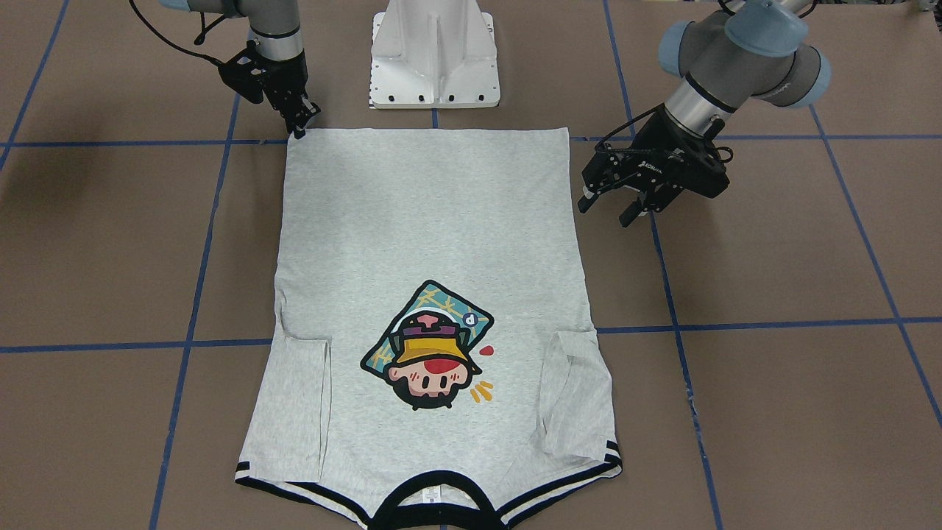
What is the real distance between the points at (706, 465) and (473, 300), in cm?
43.8
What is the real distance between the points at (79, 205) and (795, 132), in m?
1.395
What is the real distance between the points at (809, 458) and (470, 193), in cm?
69.9
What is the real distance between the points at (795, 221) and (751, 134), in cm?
20.7
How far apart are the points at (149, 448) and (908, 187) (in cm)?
143.3
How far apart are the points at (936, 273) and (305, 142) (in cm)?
119.3
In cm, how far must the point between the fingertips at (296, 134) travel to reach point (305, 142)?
2.7
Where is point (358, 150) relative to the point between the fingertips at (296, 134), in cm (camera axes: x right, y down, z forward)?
12.1, 3.4, -1.0
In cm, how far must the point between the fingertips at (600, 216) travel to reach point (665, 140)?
15.8
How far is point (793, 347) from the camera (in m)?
0.852
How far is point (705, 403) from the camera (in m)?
0.809
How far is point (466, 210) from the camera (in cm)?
93.3
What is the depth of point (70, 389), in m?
0.779
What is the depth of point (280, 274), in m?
0.860
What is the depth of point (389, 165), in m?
0.965
